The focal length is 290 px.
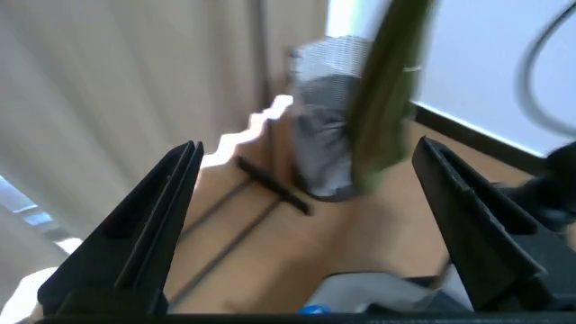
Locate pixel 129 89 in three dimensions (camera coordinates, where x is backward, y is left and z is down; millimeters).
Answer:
(-799, 421, -191)

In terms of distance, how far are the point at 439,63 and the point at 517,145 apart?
0.497 m

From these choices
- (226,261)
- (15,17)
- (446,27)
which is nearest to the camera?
(15,17)

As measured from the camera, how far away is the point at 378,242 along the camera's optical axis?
3.426 feet

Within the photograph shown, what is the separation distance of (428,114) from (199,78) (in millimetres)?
1092

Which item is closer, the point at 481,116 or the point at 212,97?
the point at 212,97

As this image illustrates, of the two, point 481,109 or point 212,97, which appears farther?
point 481,109

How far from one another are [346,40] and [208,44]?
19.02 inches

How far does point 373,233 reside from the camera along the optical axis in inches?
41.86

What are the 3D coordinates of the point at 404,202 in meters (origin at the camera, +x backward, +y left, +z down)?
(-1.155, -0.471, 0.165)

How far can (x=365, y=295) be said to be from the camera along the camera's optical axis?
0.652 meters

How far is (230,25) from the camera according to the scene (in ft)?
3.130

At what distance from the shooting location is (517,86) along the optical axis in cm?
114.2

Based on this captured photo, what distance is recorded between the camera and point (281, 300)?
0.908 m

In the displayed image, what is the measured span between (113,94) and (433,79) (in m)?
1.258

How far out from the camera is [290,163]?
1.252m

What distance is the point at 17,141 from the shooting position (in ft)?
2.218

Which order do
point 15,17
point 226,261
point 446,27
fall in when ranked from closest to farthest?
point 15,17 → point 226,261 → point 446,27

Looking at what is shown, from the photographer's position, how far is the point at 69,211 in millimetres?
857

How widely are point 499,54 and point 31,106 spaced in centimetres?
147.8

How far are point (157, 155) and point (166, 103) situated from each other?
0.614ft

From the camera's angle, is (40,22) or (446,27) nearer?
(40,22)

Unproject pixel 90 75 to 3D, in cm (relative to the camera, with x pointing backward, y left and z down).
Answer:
(-72.1, 47.6, -20.8)
